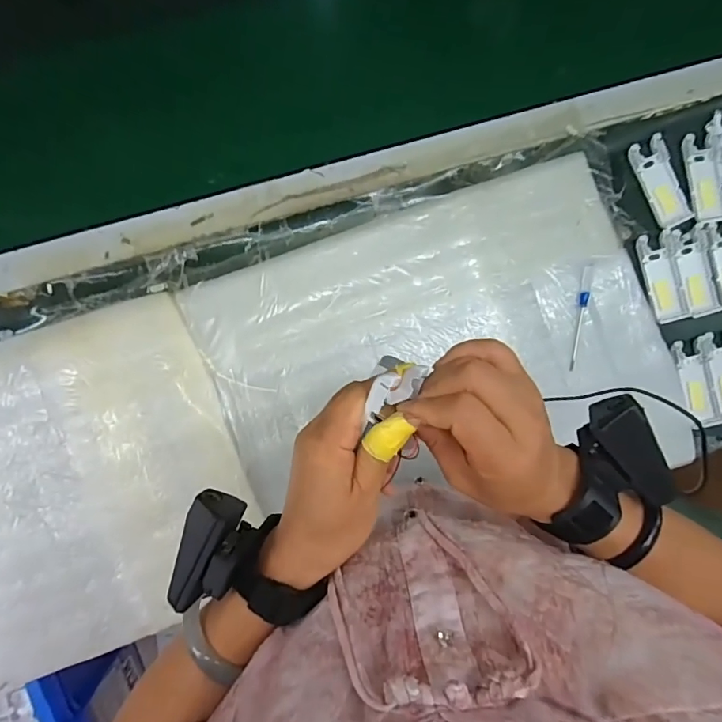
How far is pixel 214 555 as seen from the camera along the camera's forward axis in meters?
0.271

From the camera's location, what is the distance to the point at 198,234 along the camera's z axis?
1.745 ft

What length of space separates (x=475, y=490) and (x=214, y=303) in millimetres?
366

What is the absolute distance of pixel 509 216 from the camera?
549mm

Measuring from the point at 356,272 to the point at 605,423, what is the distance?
32.4 centimetres

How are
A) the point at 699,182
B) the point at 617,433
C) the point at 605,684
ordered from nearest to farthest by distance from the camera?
the point at 605,684
the point at 617,433
the point at 699,182

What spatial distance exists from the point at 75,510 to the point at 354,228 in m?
0.435

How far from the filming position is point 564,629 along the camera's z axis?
23.6 centimetres

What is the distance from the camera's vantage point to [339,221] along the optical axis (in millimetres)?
538

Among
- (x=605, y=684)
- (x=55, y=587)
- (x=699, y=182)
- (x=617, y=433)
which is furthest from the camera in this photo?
(x=699, y=182)

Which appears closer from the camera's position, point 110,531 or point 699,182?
point 110,531

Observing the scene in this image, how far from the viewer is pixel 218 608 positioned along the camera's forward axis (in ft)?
0.944

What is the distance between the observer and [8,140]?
0.592 meters

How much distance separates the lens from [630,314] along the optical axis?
55.2cm

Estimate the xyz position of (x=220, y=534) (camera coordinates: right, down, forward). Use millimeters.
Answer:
(-83, 103, 272)

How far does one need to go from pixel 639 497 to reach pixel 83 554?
0.531 m

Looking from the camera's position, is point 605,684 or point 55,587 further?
point 55,587

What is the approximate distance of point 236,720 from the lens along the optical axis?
0.216 meters

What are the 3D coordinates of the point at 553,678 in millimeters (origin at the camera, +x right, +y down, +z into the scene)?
(94, 156, 222)

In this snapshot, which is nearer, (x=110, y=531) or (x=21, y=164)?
(x=110, y=531)

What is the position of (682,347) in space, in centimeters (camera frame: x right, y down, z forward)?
(37.8, -1.5, 55.8)

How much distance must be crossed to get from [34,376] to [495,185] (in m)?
0.550

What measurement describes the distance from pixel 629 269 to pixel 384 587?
1.561 ft
